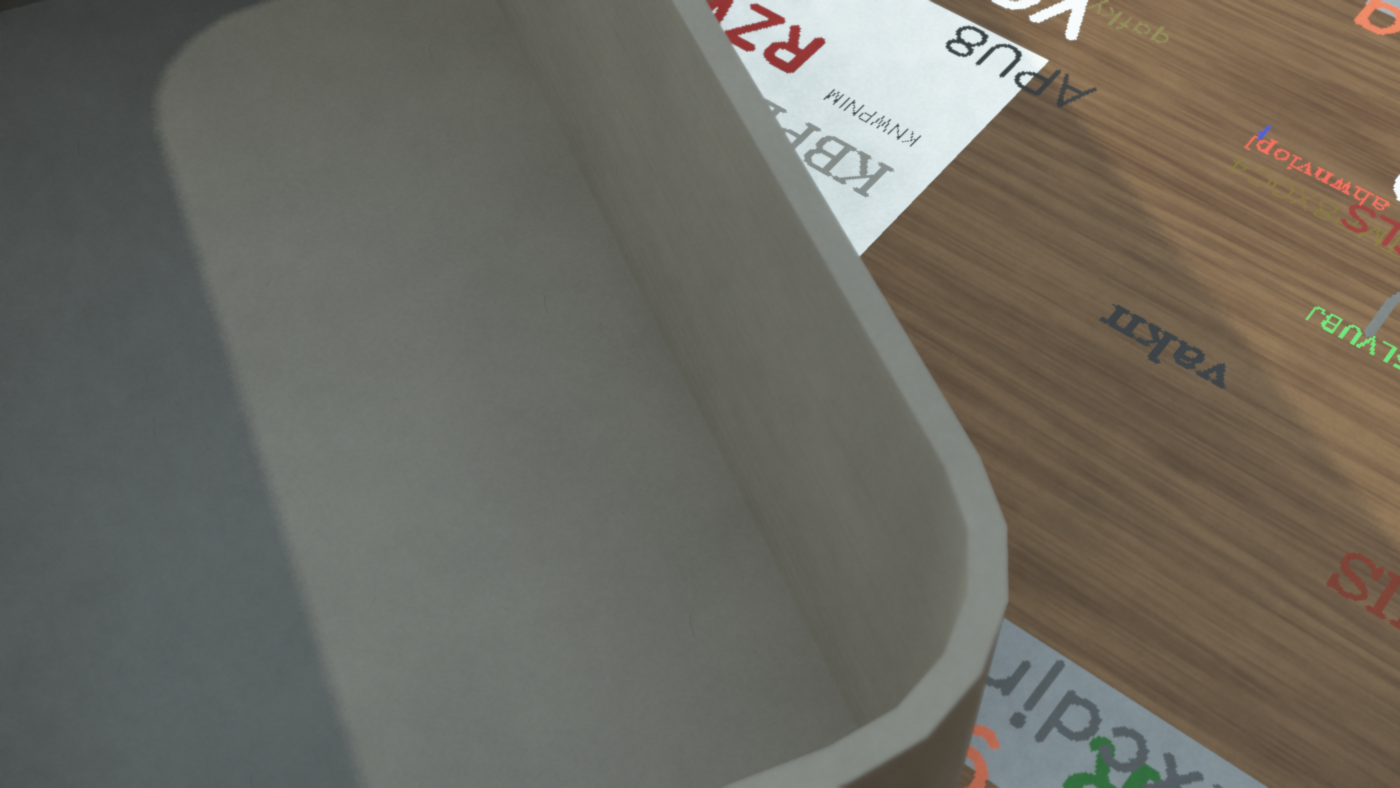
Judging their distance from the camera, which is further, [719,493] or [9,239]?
[9,239]

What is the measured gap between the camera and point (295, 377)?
1.044 feet

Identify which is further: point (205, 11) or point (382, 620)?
point (205, 11)

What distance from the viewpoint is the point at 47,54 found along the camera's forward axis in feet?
1.207

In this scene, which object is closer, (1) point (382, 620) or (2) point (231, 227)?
(1) point (382, 620)

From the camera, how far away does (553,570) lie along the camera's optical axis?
294 millimetres

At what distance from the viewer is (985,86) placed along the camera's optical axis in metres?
0.365

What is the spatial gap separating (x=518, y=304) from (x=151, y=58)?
10.3 cm

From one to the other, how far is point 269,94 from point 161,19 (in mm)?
34

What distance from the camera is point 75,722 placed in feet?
0.915

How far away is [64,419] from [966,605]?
0.613 ft

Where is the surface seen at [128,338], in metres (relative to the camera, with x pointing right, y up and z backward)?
(-0.104, 0.010, -0.324)

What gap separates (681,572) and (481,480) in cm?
3.9

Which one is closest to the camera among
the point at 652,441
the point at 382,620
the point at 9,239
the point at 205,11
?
the point at 382,620

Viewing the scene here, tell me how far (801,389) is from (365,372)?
0.337ft

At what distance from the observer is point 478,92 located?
361mm

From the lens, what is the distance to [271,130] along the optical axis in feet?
1.163

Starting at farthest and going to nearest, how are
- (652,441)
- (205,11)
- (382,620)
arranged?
(205,11) > (652,441) > (382,620)

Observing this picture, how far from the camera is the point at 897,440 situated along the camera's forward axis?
215mm

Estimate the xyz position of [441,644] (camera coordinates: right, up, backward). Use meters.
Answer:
(-0.042, -0.040, -0.287)

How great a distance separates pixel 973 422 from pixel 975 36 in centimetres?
9.9

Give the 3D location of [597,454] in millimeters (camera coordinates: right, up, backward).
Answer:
(-18, -10, -308)

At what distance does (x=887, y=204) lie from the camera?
34.6 cm
